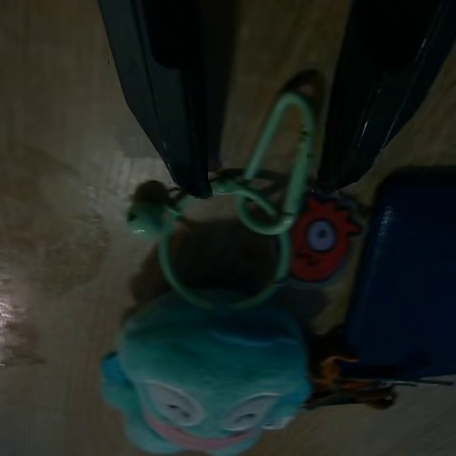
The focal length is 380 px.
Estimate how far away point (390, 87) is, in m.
0.069
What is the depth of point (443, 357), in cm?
16.7
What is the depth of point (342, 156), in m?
0.088
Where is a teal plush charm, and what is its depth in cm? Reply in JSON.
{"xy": [199, 379], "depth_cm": 11.3}
